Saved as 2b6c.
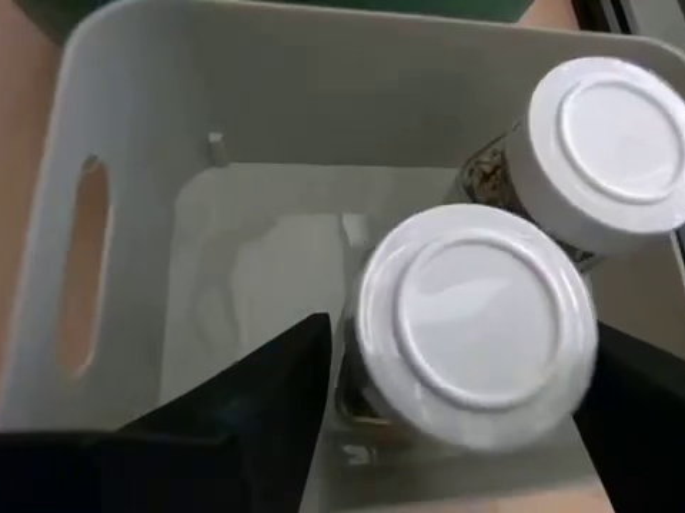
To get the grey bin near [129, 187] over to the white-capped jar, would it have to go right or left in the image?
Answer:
right
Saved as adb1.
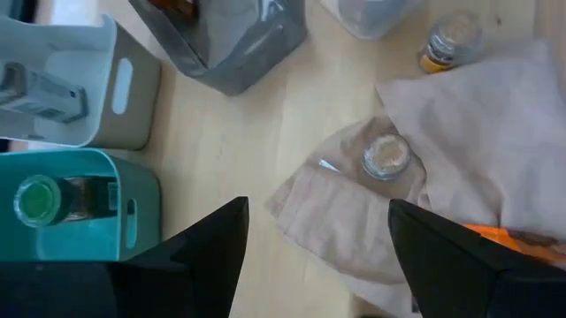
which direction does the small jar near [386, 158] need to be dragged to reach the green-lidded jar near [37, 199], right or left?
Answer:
left
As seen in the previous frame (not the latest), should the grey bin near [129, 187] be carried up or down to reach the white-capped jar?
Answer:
down
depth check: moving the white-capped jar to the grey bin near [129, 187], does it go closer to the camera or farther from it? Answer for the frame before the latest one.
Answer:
farther
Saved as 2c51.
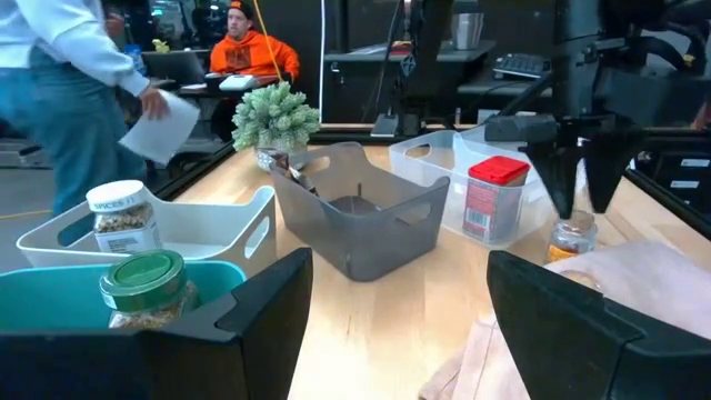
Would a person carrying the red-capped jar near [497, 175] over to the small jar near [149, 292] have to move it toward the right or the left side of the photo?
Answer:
left
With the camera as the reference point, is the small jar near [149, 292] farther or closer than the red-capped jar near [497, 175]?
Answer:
closer
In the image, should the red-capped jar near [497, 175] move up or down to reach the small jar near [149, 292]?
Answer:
down
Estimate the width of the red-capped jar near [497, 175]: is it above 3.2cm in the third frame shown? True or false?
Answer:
true
